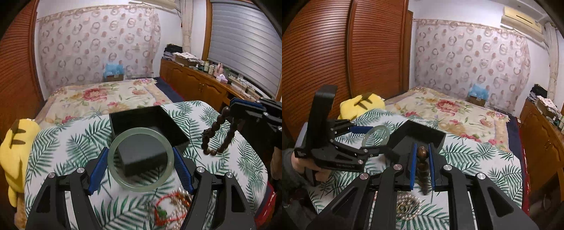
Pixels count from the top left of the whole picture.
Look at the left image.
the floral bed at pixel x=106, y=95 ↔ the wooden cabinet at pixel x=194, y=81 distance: 4.1 ft.
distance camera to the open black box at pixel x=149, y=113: 0.9 ft.
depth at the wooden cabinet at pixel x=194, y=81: 4.6 ft.
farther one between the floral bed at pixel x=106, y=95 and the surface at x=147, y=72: The surface at x=147, y=72.
